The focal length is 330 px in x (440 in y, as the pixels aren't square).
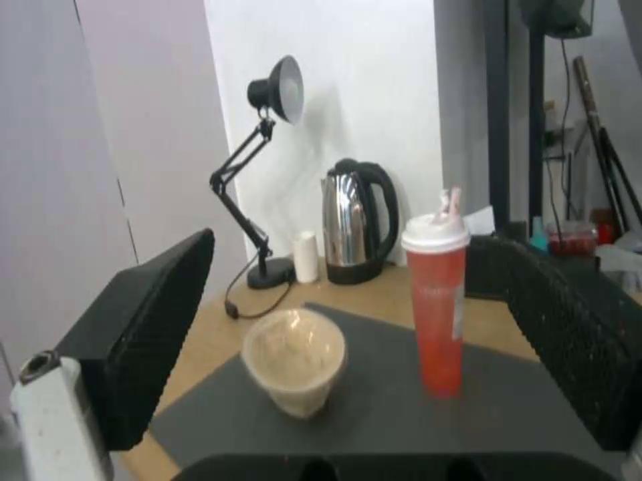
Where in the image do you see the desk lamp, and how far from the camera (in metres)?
(263, 91), 0.785 metres

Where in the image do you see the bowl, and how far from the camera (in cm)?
(295,361), 56.2 cm

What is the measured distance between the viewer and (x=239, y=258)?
1343 millimetres

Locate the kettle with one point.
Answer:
[354,220]

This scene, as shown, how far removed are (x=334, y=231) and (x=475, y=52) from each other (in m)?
0.494

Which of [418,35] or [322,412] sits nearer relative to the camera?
[322,412]

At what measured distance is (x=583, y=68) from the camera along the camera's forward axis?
6.658ft

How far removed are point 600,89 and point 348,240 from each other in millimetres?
2345

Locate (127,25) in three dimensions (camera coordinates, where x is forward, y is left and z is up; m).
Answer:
(1.026, 0.616, 0.506)

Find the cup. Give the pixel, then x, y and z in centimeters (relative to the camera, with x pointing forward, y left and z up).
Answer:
(436, 300), at (42.4, -15.0, -6.2)

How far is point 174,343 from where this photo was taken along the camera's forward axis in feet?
0.300

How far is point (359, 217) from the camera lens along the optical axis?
0.815 m

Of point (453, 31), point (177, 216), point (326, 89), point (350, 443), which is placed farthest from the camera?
point (177, 216)

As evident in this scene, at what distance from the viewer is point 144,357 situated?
7.8 cm

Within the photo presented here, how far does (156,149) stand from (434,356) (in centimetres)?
104.5

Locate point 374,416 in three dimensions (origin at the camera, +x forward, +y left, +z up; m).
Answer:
(0.455, -0.075, -0.189)

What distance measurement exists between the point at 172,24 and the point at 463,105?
3.141 ft

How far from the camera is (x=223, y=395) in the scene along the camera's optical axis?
1.824ft

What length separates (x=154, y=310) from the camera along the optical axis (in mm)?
82

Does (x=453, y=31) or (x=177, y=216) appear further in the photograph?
(x=177, y=216)

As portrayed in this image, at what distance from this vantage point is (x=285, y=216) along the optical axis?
115.8 centimetres
